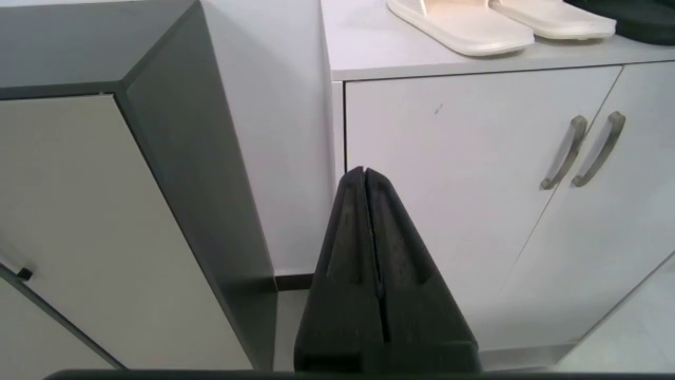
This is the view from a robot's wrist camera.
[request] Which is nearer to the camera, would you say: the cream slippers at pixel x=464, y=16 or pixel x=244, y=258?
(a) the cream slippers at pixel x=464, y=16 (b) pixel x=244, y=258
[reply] (a)
